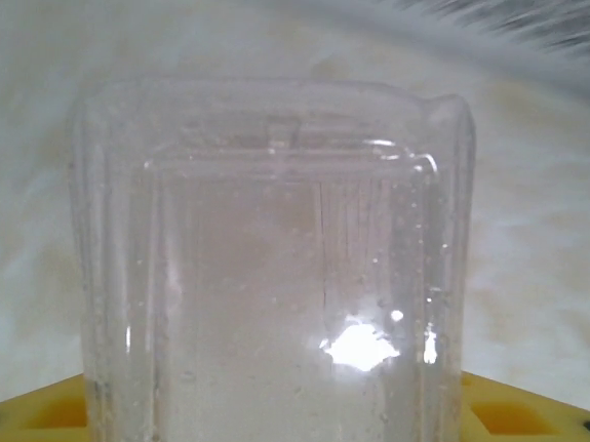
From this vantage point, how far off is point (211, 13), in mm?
approx. 350 mm

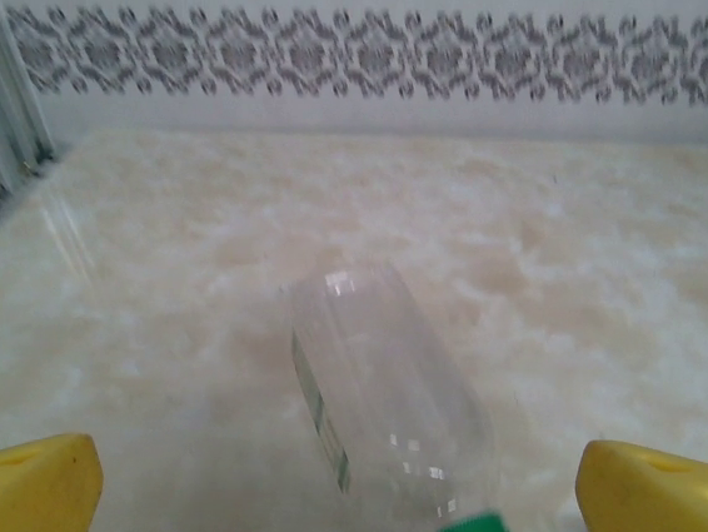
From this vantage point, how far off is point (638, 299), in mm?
approx. 308 mm

